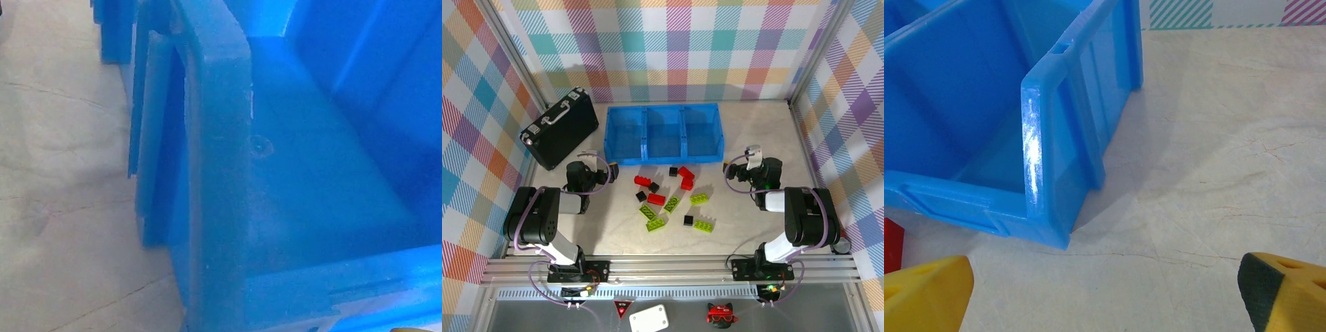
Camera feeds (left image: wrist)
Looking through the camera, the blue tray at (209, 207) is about 7.9 centimetres away.
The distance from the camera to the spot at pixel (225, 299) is 9.1 centimetres.
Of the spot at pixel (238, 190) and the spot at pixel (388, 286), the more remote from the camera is the spot at pixel (388, 286).
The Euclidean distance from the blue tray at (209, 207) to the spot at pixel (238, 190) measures 0.6 centimetres.
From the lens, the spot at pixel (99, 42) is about 27.5 centimetres away.
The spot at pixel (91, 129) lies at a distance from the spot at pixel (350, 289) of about 15.4 centimetres.
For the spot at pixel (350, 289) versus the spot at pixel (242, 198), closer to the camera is the spot at pixel (242, 198).
